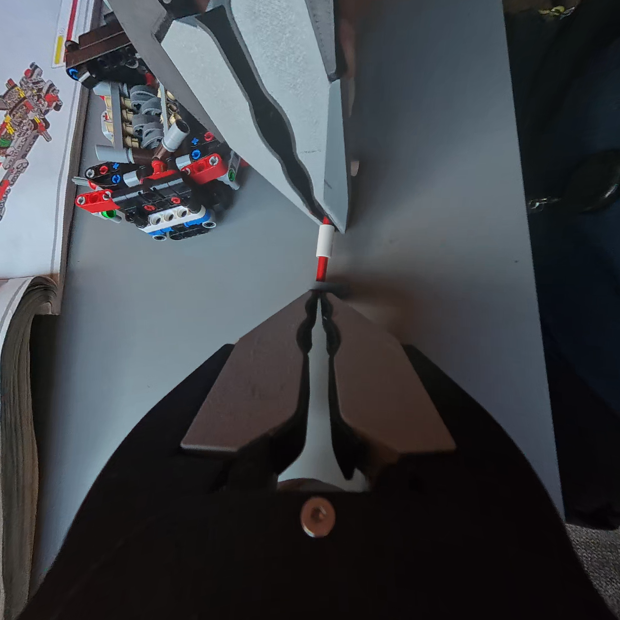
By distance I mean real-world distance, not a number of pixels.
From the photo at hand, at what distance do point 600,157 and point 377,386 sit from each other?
0.632 feet

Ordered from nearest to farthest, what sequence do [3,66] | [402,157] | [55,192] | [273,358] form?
[273,358] → [402,157] → [55,192] → [3,66]

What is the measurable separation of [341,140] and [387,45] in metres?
0.107

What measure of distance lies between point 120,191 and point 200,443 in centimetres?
14.4

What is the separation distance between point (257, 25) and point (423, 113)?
0.102 meters

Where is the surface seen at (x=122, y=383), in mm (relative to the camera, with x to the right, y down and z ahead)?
(-110, 44, 175)

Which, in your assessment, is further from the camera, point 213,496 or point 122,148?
point 122,148

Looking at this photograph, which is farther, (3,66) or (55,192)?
(3,66)

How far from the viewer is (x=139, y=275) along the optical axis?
184mm

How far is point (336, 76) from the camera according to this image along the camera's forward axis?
102 millimetres

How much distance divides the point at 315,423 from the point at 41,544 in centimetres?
17.5

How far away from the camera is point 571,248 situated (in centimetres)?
17.8

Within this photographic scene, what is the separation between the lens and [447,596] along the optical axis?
0.131 ft

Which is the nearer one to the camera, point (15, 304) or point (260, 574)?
point (260, 574)

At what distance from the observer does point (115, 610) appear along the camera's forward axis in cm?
4.1

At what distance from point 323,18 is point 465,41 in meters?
0.124

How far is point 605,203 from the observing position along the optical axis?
0.510ft

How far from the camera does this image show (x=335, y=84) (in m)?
0.103

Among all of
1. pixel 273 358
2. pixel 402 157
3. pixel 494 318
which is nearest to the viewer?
pixel 273 358

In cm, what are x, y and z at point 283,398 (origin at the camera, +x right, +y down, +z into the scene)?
(-0.7, 2.3, 7.6)

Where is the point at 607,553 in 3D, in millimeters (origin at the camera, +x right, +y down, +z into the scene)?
(673, 551, 616)

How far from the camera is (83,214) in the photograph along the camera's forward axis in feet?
0.662

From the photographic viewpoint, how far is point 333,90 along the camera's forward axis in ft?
0.343
